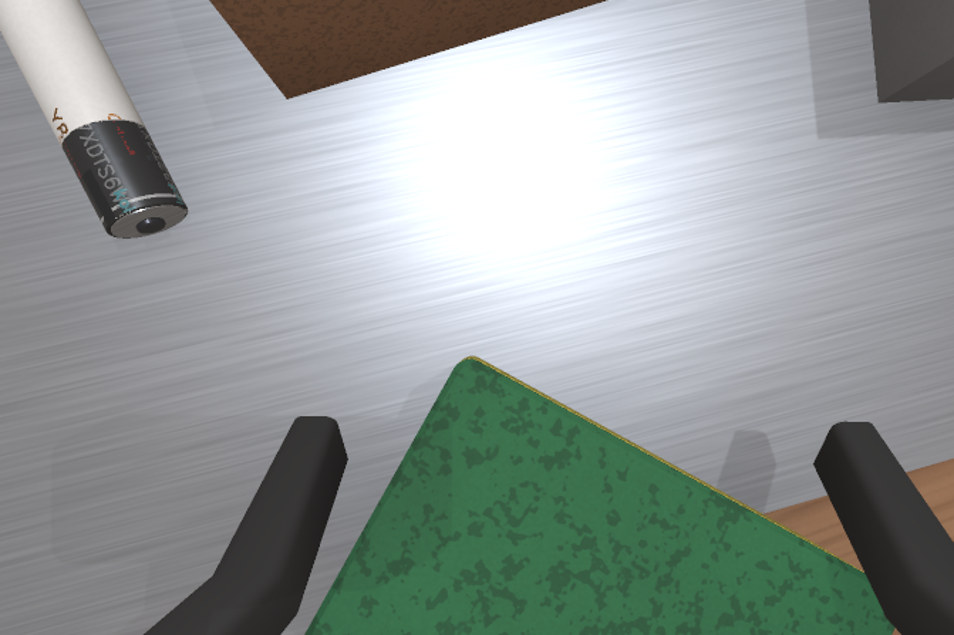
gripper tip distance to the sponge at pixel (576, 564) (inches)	0.9
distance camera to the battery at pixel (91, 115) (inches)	4.1
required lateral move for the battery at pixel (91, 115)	left
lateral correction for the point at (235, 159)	left
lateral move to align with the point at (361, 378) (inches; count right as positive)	-1.8
